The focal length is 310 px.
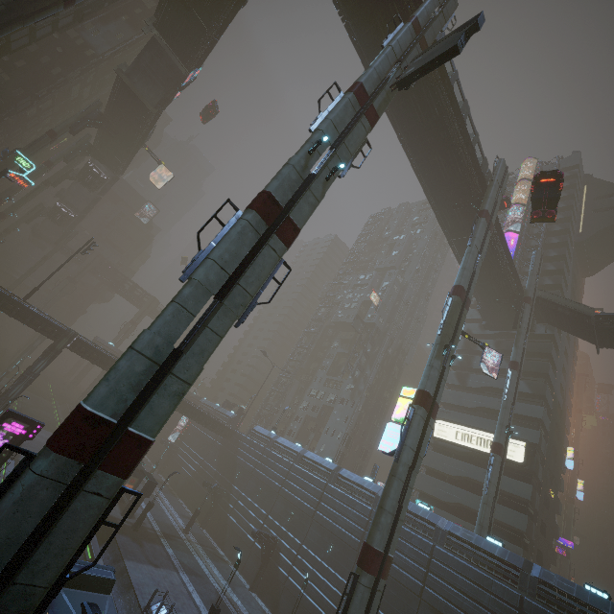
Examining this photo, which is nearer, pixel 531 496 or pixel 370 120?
pixel 370 120

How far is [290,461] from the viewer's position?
38500 millimetres

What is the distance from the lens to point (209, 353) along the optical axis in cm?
1003

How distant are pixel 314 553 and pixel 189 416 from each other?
24.0 metres

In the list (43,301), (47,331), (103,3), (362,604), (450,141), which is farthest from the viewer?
(43,301)

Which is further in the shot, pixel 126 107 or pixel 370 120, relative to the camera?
pixel 126 107

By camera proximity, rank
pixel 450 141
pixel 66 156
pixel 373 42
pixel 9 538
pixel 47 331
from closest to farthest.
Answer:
pixel 9 538 < pixel 373 42 < pixel 450 141 < pixel 47 331 < pixel 66 156

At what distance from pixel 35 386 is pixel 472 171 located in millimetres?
93057

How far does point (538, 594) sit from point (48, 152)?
9072 cm

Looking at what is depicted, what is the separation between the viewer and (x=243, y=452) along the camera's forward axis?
4459cm

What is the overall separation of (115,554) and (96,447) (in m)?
24.9

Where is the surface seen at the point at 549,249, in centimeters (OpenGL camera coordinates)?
(3889, 916, -4928)

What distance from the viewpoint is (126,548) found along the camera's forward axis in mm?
25281

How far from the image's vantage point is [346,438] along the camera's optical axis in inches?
2127

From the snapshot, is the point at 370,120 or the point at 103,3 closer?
the point at 370,120

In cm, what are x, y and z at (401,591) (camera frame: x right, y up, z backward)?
(744, -2238, -2416)

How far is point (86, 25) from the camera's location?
4456cm

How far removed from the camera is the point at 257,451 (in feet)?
141

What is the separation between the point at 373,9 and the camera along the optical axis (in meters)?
23.2

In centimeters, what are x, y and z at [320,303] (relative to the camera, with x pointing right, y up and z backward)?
(362, 87, -7981)

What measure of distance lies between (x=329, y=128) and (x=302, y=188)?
12.1ft

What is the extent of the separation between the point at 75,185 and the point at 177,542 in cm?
6412

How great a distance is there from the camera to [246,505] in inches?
1506
